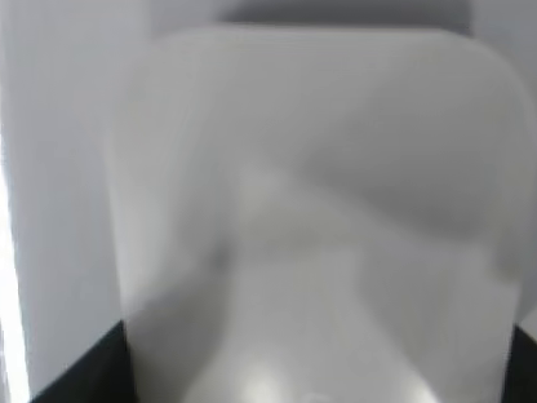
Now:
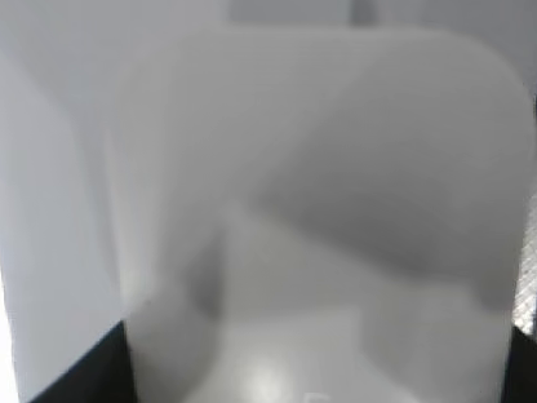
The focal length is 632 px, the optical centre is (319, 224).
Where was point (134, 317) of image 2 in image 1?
moved
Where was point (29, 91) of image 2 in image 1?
out of view
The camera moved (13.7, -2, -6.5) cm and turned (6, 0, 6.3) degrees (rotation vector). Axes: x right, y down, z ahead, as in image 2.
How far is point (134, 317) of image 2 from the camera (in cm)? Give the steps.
Match in image 1: it moved, so can't triangulate
Estimated depth ≈ 10.0 cm
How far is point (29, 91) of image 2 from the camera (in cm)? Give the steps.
Match in image 1: out of view, so can't triangulate
Estimated depth ≈ 15.7 cm
